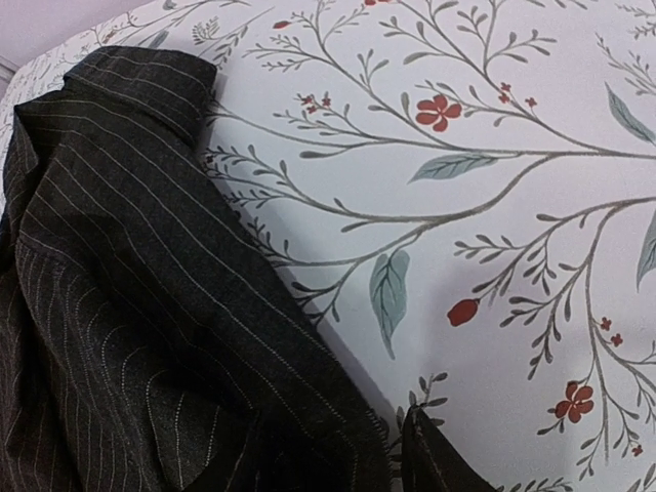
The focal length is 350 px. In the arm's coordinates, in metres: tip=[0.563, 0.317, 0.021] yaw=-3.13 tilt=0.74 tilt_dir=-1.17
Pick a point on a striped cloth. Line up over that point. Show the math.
Striped cloth: at (165, 366)
Spot straight below the gripper: (336, 421)
Gap right in the image ≈ -0.061 m
Gap up in the image ≈ 0.013 m
Image right, in the arm's axes = (cos(yaw), sin(yaw)) = (cos(-3.13), sin(-3.13)) = (-1.000, -0.012)
Image up, in the arm's axes = (-sin(yaw), cos(yaw)) = (0.012, -1.000)
Move = gap right × image right + gap up × image up = -0.061 × (-1.000, -0.012) + 0.013 × (0.012, -1.000) = (0.061, -0.012) m
New position = tip + move = (0.563, 0.317) + (0.061, -0.012) = (0.624, 0.305) m
Length of the move = √(0.061² + (-0.012)²) = 0.062 m
Already lined up (within 0.02 m)? 0.062 ≥ 0.02, so no
